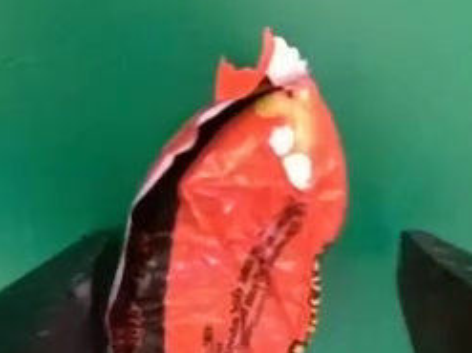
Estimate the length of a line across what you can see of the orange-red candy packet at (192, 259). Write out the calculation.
Actual size: about 3.0 cm
Edge pixels: (124, 242), (317, 291)
Apparent size = sqrt((317 - 124)^2 + (291 - 242)^2) = 199 px
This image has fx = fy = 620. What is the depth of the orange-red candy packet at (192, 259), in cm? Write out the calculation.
Distance = focal length * actual size / apparent size = 620 * 3.0 / 199 = 9.3 cm
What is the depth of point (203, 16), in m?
0.10
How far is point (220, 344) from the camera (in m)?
0.09
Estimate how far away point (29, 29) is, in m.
0.10
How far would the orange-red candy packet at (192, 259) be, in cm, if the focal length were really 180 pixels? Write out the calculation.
Distance = focal length * actual size / apparent size = 180 * 3.0 / 199 = 2.7 cm
